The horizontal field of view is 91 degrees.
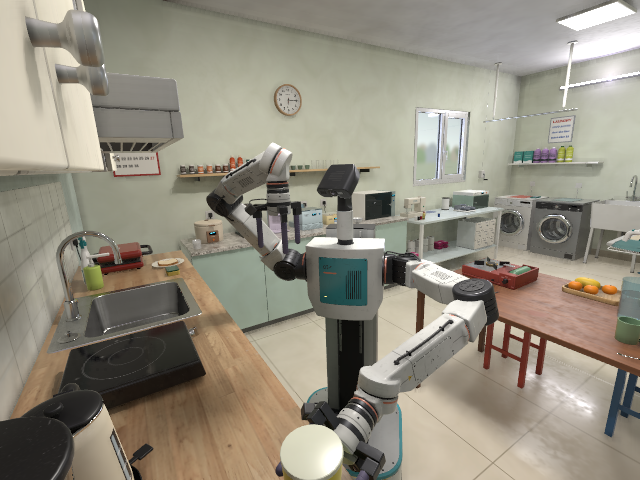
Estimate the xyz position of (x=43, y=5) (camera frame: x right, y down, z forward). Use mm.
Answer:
(-165, -140, 187)

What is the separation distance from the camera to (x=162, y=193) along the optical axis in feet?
9.188

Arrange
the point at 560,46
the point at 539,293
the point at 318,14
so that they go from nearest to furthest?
the point at 539,293 < the point at 318,14 < the point at 560,46

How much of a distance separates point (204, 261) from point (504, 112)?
17.618ft

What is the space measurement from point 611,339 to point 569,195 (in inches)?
186.33

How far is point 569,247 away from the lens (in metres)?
4.583

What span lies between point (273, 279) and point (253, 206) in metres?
2.089

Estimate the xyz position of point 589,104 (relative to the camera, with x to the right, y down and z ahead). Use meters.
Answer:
(3.959, -1.991, 4.620)

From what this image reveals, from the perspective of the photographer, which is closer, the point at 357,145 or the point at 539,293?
the point at 539,293

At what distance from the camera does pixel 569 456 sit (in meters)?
1.614

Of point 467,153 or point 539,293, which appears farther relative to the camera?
point 467,153

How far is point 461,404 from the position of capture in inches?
77.98

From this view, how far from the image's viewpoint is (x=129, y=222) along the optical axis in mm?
2708

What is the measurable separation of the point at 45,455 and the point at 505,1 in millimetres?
3848

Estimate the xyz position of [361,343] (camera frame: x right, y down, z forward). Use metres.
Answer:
(0.196, 0.489, 1.486)

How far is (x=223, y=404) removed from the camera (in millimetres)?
806

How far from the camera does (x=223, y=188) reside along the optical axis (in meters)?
1.071

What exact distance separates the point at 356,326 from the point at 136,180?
2300mm

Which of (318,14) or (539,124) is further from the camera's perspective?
(539,124)

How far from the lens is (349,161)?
379.4 centimetres

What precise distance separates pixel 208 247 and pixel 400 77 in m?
3.175

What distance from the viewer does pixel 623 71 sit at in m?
4.265

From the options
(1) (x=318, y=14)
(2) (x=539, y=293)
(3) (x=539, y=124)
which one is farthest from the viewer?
(3) (x=539, y=124)
